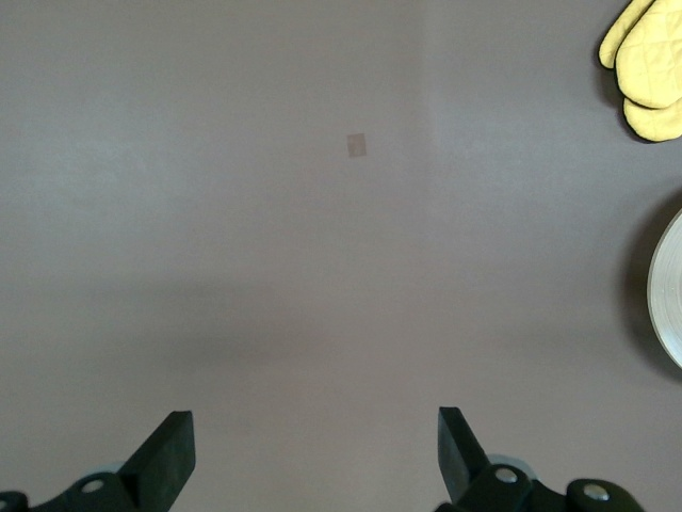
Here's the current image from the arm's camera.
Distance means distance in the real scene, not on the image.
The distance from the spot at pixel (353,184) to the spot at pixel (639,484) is 601 millimetres.
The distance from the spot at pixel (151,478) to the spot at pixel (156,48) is 583 millimetres.
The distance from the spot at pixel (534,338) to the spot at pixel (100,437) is 649 millimetres.
